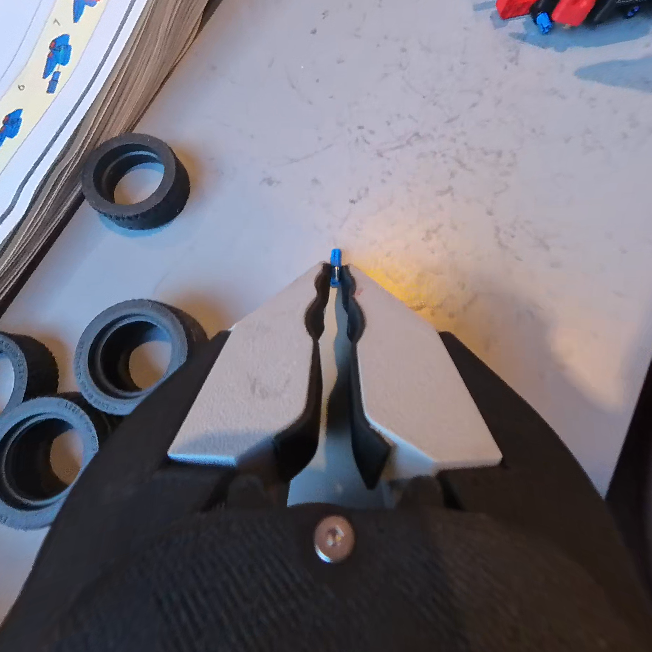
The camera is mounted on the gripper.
[INFO] the worktop at [393, 165] distance to camera: 160 mm.
[INFO] the spot at [17, 301] distance to camera: 157 mm.
[INFO] the spot at [645, 429] distance to camera: 162 mm.
